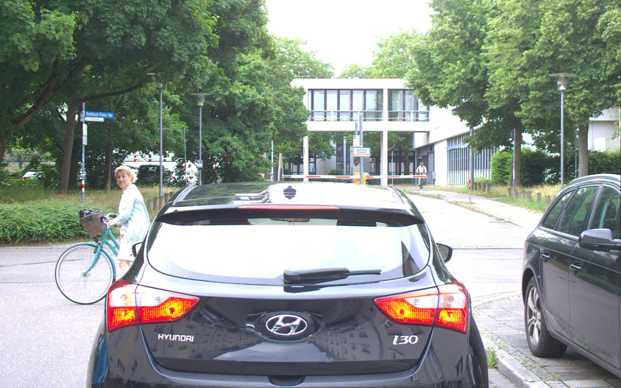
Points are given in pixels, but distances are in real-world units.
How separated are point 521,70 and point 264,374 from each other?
1678 inches

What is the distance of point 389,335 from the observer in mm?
4476

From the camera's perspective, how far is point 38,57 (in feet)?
88.8

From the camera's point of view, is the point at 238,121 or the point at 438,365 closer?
the point at 438,365

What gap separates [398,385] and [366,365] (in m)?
0.15

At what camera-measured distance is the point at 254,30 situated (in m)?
35.1

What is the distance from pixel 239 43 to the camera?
36064mm

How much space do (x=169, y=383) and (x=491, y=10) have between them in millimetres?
46390

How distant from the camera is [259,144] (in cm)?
5724

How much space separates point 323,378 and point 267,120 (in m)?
54.4

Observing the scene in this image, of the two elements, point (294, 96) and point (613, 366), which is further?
point (294, 96)

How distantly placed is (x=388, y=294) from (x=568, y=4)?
38984 millimetres

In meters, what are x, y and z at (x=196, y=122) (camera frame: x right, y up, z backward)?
(-5.80, 3.47, -57.29)

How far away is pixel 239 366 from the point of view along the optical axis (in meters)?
4.41

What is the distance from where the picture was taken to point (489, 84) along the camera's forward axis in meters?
50.5

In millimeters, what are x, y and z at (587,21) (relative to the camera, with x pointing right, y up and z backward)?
(10635, 6378, -42167)

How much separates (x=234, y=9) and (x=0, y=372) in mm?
26988

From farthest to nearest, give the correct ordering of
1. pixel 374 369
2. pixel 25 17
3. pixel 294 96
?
pixel 294 96 → pixel 25 17 → pixel 374 369

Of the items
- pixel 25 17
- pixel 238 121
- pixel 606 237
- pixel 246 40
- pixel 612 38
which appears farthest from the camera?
pixel 238 121

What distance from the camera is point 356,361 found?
4438 mm

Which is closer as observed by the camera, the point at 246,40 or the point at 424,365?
the point at 424,365

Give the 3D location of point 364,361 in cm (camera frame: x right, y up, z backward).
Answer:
(23, -68, -443)

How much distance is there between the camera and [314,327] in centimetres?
444
